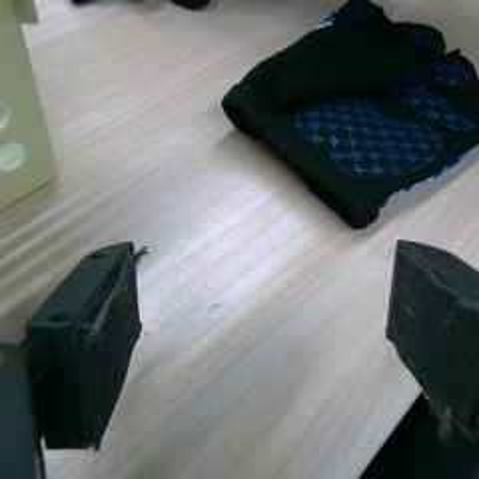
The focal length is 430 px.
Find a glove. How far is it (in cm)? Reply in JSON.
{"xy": [370, 106], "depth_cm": 16.9}
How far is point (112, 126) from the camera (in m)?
0.159
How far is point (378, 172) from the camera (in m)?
0.148
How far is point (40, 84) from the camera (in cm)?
16.6
